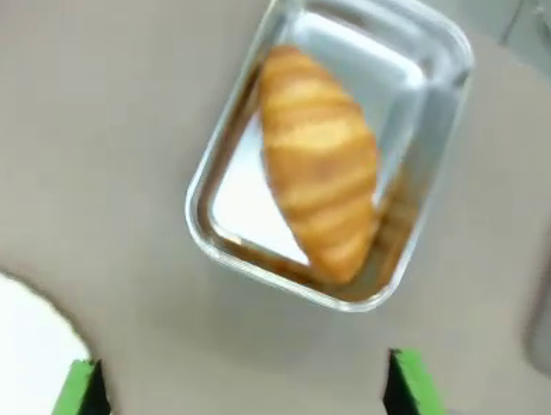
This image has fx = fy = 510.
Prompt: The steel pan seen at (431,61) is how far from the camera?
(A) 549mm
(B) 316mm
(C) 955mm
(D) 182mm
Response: B

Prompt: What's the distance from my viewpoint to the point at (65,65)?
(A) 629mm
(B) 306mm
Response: B

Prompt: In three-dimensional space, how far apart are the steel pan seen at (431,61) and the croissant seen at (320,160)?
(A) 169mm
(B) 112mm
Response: B

